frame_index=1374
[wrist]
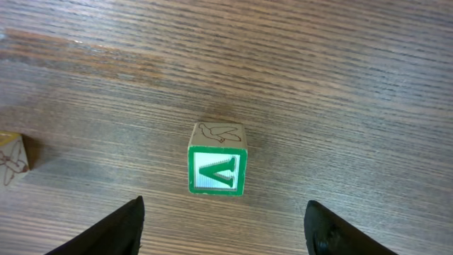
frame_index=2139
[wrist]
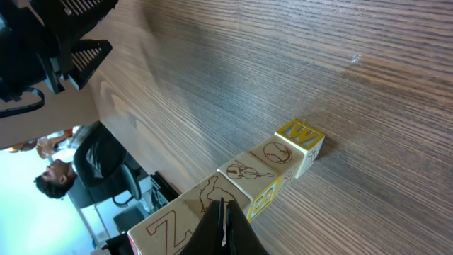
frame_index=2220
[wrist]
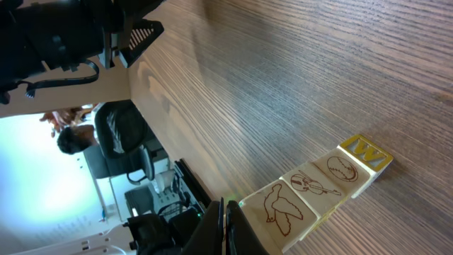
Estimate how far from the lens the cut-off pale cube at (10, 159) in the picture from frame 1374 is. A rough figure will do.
14 centimeters.
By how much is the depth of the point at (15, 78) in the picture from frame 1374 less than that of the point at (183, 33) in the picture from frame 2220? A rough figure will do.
24 centimeters.
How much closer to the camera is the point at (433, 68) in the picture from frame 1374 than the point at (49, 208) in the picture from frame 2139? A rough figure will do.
264 centimeters.
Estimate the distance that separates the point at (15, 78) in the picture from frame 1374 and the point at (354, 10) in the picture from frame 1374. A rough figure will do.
19 centimeters.
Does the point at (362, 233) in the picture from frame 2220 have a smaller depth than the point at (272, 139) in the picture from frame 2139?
No.
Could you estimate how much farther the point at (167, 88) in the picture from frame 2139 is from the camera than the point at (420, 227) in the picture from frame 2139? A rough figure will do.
19 centimeters.
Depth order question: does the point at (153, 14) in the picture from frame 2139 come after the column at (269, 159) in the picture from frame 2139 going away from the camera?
Yes.
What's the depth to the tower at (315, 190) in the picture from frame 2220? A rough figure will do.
13 centimeters.
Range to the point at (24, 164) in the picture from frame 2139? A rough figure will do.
252 centimeters.
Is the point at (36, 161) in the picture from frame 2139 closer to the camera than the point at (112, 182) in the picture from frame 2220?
Yes.
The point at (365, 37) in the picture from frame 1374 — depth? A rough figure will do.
12 centimeters.
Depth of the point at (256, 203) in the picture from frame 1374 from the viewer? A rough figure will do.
16 centimeters.
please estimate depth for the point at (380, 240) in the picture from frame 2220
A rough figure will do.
19 centimeters.
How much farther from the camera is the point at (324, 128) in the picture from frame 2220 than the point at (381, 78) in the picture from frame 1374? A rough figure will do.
8 centimeters.
